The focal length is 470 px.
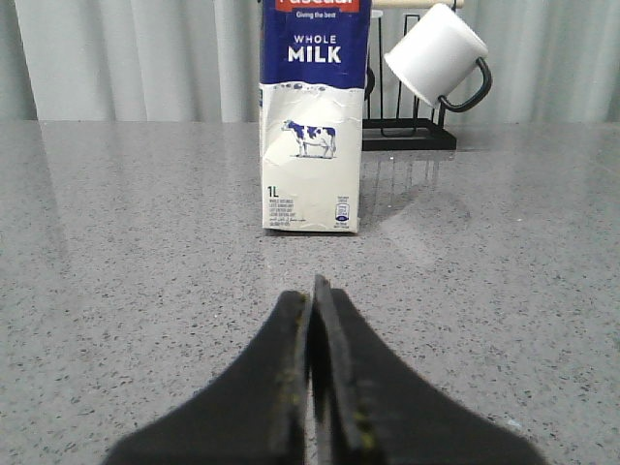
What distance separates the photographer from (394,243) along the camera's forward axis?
35.6cm

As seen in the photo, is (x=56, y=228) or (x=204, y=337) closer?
(x=204, y=337)

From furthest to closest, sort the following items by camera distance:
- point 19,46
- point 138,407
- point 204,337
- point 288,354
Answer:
point 19,46 > point 204,337 > point 138,407 > point 288,354

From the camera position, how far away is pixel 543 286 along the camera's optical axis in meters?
0.300

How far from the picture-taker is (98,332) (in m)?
0.258

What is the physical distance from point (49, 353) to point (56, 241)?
5.62 inches

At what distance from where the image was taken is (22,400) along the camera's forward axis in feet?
0.698

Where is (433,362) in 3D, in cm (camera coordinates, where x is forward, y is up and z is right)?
(23.4, -7.4, 6.0)

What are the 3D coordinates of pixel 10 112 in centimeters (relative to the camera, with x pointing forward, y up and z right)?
(73.7, 15.1, -46.3)

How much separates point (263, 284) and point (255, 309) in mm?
28

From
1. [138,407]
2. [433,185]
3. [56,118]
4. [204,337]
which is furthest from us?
[56,118]

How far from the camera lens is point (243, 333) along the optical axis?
25.6 centimetres

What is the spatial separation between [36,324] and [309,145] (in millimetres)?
200

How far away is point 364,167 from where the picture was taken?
53.9 cm

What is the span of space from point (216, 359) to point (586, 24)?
0.749 meters

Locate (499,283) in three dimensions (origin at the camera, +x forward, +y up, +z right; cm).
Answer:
(30.3, -4.6, 11.9)

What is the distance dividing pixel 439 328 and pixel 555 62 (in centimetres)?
63.7

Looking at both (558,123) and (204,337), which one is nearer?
(204,337)

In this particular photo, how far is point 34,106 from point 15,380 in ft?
2.096

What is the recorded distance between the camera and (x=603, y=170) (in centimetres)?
51.8

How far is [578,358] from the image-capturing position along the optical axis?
0.236 metres

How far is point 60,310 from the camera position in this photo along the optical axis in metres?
0.278
